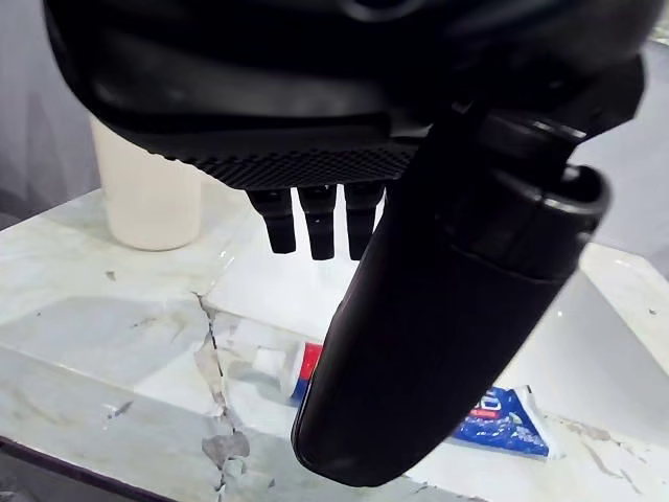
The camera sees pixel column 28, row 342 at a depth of 21.2 centimetres.
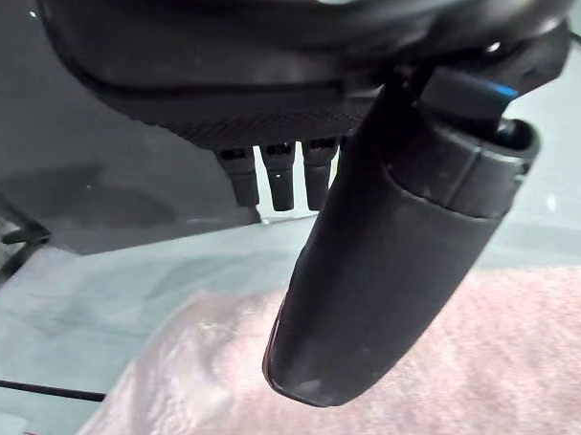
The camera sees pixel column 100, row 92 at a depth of 5.9 centimetres.
